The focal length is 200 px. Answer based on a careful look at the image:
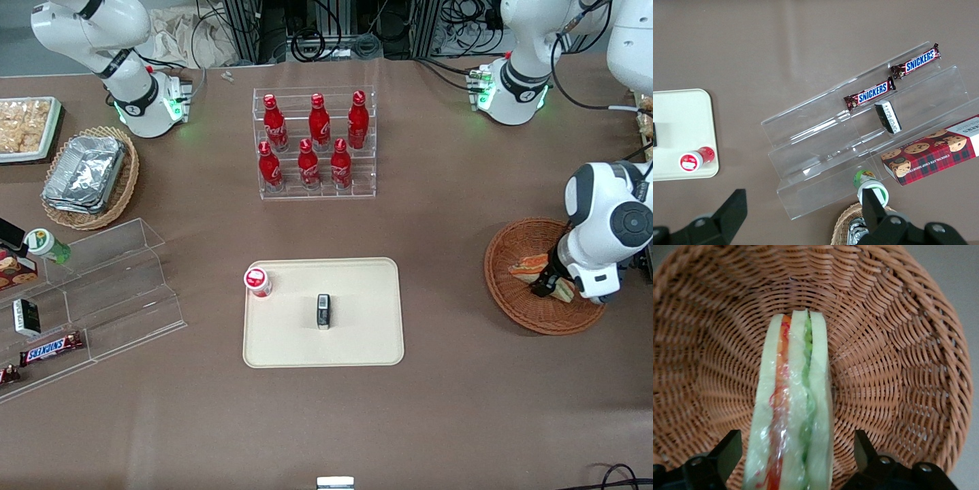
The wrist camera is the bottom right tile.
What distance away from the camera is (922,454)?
0.173m

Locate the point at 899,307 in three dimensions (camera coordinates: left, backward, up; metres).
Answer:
(-0.066, -0.159, 0.051)

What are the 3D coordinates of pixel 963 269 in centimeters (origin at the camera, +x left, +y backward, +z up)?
(-13.6, -18.4, 9.3)

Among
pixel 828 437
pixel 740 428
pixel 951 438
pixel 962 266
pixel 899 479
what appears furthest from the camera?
pixel 740 428

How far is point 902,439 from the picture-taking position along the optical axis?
0.630 ft

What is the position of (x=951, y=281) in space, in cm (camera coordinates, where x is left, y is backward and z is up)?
(-12.7, -18.6, 8.4)

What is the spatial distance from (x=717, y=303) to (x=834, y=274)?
113mm

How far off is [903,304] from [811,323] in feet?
0.248

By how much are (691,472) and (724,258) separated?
6.11 inches

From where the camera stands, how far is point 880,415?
0.668 ft

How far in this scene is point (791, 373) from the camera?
134 mm

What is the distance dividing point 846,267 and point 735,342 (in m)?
0.130

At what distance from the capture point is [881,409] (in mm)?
202

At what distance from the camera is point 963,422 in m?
0.152

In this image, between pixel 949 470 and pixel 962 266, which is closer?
pixel 949 470

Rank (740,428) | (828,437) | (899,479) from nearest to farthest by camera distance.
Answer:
(899,479) → (828,437) → (740,428)

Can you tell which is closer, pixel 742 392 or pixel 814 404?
pixel 814 404

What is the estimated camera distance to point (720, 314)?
19.7 cm

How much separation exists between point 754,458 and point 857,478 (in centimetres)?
6.2

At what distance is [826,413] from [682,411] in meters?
0.169

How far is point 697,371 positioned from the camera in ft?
0.695

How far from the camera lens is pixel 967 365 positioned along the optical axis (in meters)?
0.144
